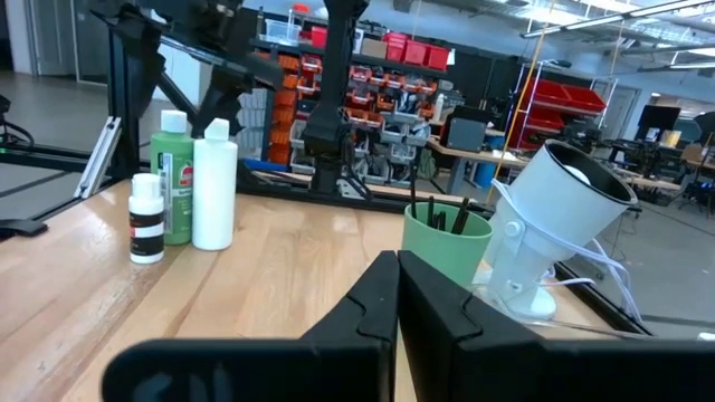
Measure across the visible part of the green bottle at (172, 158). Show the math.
Actual size ≈ 15.9 cm
Endpoints: (172, 111), (172, 243)
Size in the image = 243 - 111 = 132 px
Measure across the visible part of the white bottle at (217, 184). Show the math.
Actual size ≈ 4.7 cm
Endpoints: (194, 184), (235, 185)
Size in the image = √((235 - 194)² + (185 - 184)²) = 41 px
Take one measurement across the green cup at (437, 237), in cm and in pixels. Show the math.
Actual size ≈ 7.6 cm
Endpoints: (404, 224), (481, 255)
Size in the image = √((481 - 404)² + (255 - 224)²) = 83 px
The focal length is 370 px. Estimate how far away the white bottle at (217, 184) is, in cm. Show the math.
Distance from the camera = focal length · actual size / size in the image = 370 · 4.7 / 41 = 42.4 cm
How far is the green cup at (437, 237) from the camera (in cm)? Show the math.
Distance from the camera = focal length · actual size / size in the image = 370 · 7.6 / 83 = 33.9 cm
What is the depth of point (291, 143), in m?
2.495
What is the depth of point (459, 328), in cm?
6.1
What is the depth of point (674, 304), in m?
2.407
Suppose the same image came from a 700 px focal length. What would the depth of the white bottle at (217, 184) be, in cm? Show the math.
Distance from the camera = focal length · actual size / size in the image = 700 · 4.7 / 41 = 80.2 cm
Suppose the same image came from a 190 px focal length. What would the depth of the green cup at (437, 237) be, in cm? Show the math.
Distance from the camera = focal length · actual size / size in the image = 190 · 7.6 / 83 = 17.4 cm
